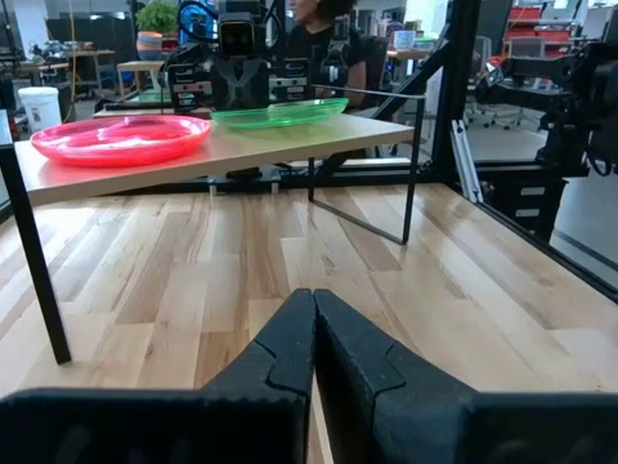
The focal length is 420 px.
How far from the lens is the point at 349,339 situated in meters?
0.076

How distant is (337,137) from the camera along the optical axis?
43.7cm

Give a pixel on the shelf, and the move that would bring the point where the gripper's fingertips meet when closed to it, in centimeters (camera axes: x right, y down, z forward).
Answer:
[237,142], offset (-7.2, -10.7, 29.3)

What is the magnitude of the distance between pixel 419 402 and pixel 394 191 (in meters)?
0.702

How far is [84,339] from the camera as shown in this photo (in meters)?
0.357

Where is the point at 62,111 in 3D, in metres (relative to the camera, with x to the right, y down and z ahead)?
(-3.031, -1.481, 4.885)

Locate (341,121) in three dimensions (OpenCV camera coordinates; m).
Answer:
(0.039, -0.133, 0.508)

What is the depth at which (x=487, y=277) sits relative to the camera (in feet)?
1.547

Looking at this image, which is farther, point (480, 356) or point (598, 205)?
point (598, 205)

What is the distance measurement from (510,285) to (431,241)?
0.387ft

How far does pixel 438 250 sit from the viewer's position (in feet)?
1.735

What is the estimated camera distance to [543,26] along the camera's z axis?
17.660 ft

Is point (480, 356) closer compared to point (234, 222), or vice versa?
point (480, 356)

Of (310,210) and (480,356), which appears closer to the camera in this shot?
(480,356)

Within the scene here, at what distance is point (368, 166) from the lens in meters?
0.787

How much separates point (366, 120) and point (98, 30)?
209.99 inches

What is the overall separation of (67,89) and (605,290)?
5.776 metres

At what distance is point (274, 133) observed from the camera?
0.440 meters
